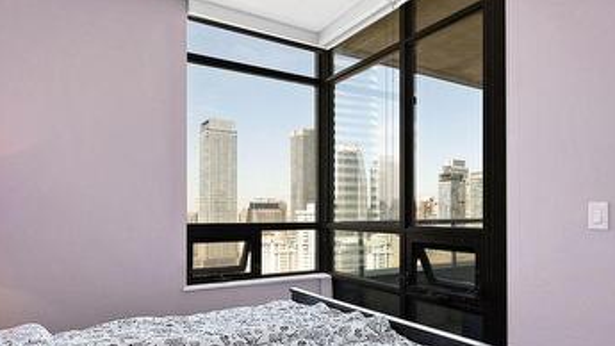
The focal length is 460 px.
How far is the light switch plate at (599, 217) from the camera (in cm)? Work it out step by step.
Opposite edges: (598, 201), (598, 230)
Actual size: about 13.1 cm
Size in the image = 230 - 201 = 29 px
Depth = focal length * actual size / size in the image = 460 * 13.1 / 29 = 207.8 cm
